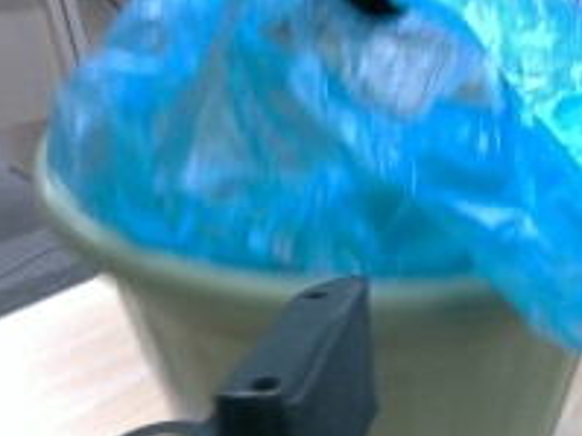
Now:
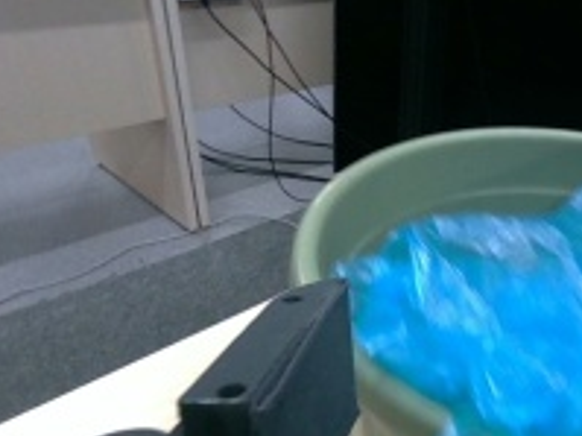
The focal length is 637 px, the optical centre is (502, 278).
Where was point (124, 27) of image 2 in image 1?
[16, 17]
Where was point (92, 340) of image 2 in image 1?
hidden
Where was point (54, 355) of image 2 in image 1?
out of view
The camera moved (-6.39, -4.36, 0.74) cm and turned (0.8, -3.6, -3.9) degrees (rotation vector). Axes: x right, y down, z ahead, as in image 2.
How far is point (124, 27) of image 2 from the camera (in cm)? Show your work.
In image 1: (16, 17)
Lens distortion: too large to triangulate
Depth by eye ≈ 135.0 cm
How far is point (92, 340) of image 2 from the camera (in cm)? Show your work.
In image 1: hidden, so can't triangulate
Depth by eye ≈ 130.8 cm
